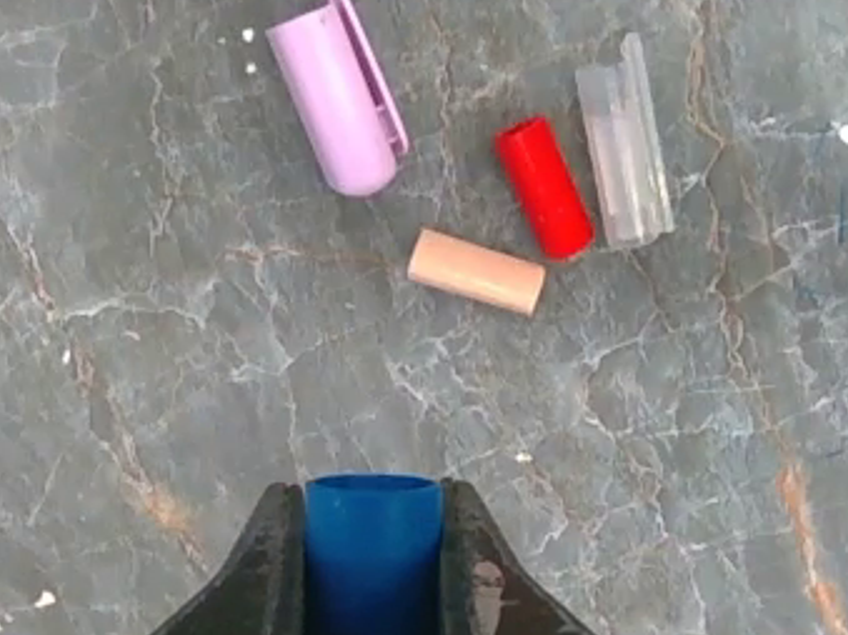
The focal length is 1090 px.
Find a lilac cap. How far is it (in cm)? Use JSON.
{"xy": [338, 101], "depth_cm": 22.5}
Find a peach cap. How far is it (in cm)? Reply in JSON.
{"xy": [479, 271], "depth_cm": 24.8}
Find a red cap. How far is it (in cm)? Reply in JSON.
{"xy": [544, 183], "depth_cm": 23.6}
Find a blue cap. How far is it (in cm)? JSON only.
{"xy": [373, 626], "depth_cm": 11.6}
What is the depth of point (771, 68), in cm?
22.4
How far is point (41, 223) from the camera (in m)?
0.277
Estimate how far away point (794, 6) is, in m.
0.218
